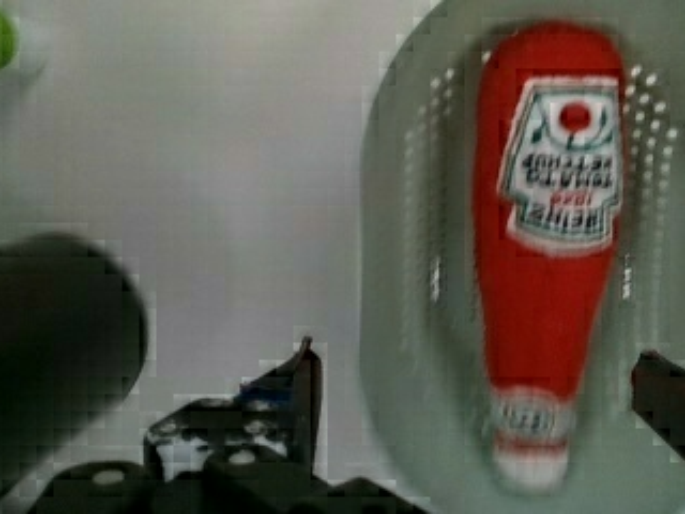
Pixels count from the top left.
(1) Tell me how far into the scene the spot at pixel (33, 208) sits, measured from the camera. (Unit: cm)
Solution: 34 centimetres
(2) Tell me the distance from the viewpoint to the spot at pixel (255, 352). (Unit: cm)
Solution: 34 centimetres
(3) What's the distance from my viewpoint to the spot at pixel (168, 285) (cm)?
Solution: 34 centimetres
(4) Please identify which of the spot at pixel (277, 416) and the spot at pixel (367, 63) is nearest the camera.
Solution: the spot at pixel (277, 416)
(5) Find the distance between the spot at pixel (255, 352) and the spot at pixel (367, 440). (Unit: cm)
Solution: 7 centimetres
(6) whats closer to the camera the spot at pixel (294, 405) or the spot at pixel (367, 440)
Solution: the spot at pixel (294, 405)
